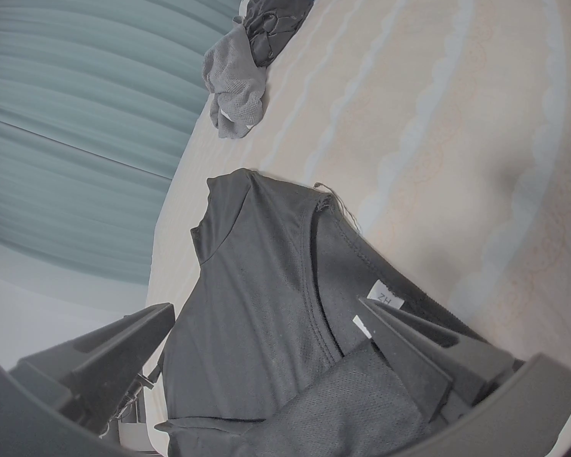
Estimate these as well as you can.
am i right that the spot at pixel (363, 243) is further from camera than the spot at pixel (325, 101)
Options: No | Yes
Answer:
No
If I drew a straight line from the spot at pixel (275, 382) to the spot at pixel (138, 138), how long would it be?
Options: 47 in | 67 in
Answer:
67 in
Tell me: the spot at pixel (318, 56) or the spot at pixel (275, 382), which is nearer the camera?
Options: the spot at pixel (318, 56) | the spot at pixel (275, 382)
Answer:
the spot at pixel (275, 382)
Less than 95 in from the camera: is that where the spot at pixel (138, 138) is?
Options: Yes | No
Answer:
Yes
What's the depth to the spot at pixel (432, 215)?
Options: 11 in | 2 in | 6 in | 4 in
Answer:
4 in
